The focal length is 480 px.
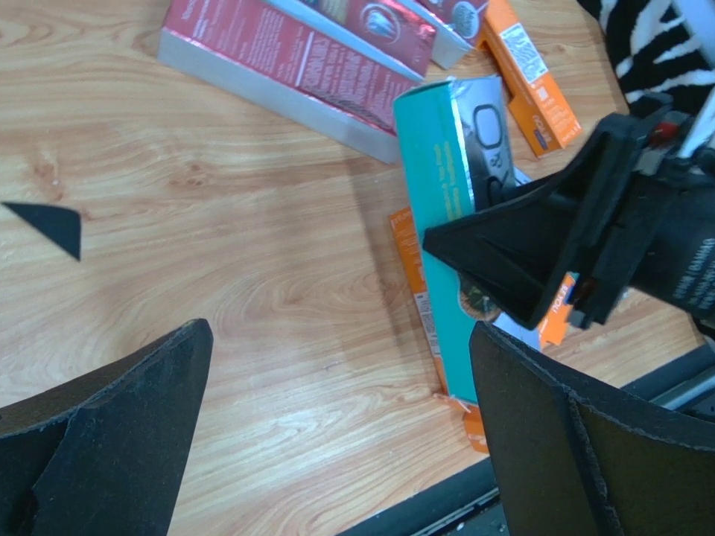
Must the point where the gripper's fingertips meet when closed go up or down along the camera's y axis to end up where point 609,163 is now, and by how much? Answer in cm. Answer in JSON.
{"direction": "up", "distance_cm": 6.0}

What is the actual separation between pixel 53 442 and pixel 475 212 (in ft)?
0.74

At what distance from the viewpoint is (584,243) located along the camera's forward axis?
20.3 cm

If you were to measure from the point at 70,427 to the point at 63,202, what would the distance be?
10.88 inches

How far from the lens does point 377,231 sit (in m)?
0.40

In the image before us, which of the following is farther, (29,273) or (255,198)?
(255,198)

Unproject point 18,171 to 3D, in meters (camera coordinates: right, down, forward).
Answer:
(-0.209, -0.059, 0.289)

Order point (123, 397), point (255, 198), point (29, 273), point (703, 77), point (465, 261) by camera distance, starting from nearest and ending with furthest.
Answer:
point (123, 397) < point (465, 261) < point (29, 273) < point (255, 198) < point (703, 77)

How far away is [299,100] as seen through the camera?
350 mm

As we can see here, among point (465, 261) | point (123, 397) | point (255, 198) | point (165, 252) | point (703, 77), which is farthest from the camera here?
point (703, 77)

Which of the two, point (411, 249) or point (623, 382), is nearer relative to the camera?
point (411, 249)

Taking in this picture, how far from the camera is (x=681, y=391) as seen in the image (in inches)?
21.47

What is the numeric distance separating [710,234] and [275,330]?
258mm

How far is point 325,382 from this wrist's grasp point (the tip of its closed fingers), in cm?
22.1

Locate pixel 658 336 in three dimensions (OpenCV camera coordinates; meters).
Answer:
(0.335, 0.077, 0.545)

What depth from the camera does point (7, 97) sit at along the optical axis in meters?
0.29

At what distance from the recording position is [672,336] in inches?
21.96

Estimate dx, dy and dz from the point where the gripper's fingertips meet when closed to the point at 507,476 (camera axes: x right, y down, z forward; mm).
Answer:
(41, 30, -33)

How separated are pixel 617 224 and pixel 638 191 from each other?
0.056ft

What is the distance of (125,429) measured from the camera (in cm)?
8.8

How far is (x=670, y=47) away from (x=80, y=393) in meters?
0.63

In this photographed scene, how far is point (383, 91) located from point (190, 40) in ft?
0.47

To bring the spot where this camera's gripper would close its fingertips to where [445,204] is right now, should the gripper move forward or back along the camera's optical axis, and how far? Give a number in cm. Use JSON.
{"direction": "forward", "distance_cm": 11.9}

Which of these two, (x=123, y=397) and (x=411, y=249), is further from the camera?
(x=411, y=249)

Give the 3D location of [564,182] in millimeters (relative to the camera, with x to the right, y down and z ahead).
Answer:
(85, -36, 202)

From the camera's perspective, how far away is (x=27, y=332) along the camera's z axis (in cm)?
27.9

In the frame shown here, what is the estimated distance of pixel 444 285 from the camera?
286 millimetres
